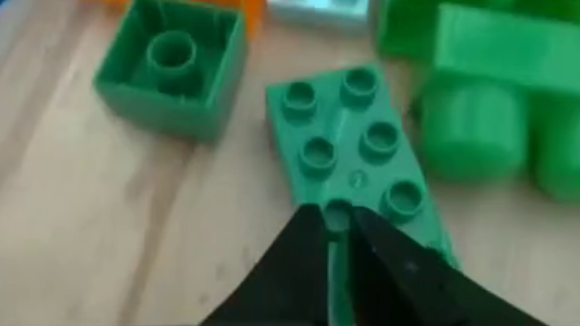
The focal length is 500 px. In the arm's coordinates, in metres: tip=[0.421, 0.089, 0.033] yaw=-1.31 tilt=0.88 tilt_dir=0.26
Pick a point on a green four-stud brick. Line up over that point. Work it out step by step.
Green four-stud brick: pixel (355, 154)
Where the gripper would land: (333, 261)
Offset right in the picture ≈ 0.005 m
Offset up in the picture ≈ 0.022 m
Picture right, in the arm's axes = (cos(yaw), sin(yaw)) = (cos(-1.31), sin(-1.31)) = (0.258, -0.966)
Picture up, in the arm's axes = (-sin(yaw), cos(yaw)) = (0.966, 0.258)
Move = offset right × picture right + offset up × picture up = 0.005 × (0.258, -0.966) + 0.022 × (0.966, 0.258) = (0.023, 0.001) m
Target = tip + move = (0.421, 0.089) + (0.023, 0.001) = (0.444, 0.090) m
Length of the move = √(0.023² + 0.001²) = 0.023 m
Lined up already (within 0.02 m)? 0.023 ≥ 0.02, so no
